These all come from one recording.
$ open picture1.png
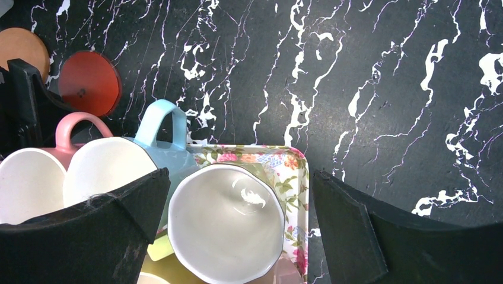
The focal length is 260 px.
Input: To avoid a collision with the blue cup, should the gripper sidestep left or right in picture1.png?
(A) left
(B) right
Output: B
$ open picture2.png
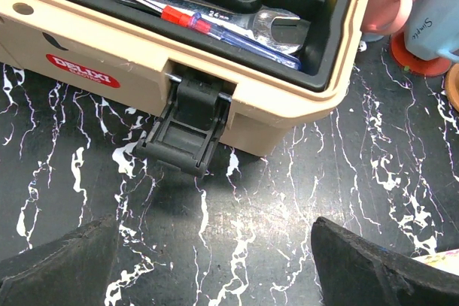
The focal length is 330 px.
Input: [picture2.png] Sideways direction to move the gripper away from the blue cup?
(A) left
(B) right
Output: A
